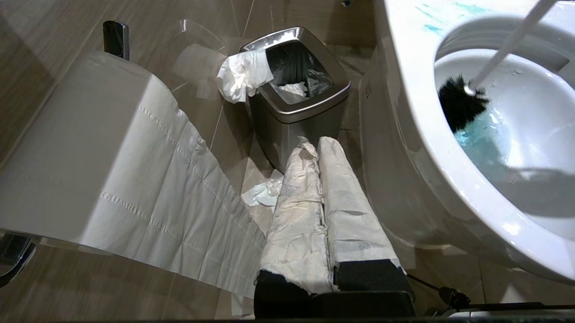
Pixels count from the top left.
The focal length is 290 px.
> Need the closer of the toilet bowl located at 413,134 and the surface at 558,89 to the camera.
the toilet bowl located at 413,134
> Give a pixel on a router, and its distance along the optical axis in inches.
no router visible
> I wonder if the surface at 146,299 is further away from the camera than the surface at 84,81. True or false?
true
